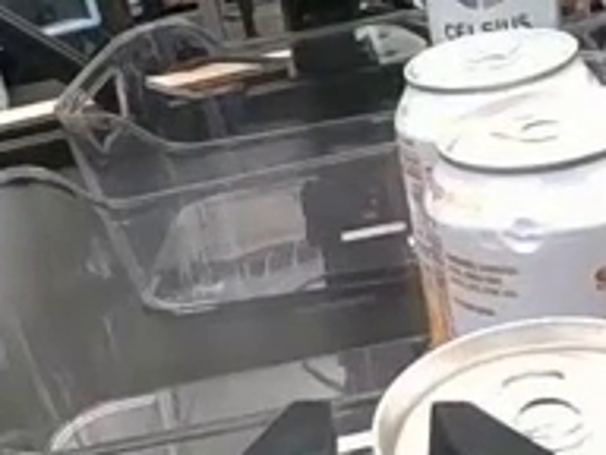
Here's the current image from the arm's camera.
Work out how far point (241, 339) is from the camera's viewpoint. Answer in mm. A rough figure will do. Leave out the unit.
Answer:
450
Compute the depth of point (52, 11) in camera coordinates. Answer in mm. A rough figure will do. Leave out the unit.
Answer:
2589
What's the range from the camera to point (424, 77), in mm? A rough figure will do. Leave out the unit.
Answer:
307
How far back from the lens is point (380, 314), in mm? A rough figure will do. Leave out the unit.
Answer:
445
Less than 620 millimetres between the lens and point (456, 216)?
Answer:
Yes
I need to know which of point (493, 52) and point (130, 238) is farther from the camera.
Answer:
point (130, 238)
